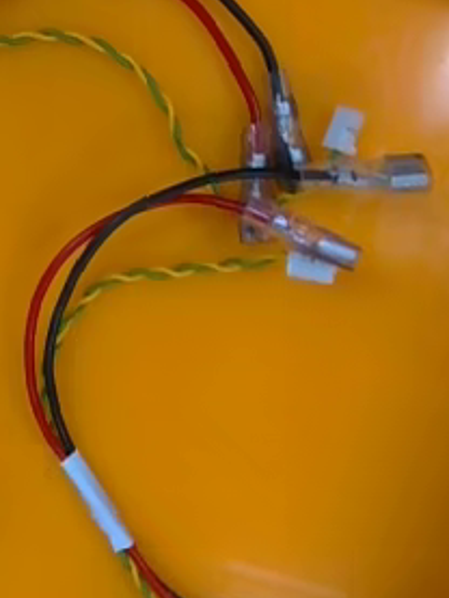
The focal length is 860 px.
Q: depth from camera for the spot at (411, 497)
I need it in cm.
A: 19 cm.
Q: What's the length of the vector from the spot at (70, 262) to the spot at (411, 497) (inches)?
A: 4 in.
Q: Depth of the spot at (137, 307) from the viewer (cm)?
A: 17 cm.
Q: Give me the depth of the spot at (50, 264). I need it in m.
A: 0.16 m.
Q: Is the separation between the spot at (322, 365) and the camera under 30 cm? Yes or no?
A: Yes.
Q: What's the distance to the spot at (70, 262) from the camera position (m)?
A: 0.16 m.
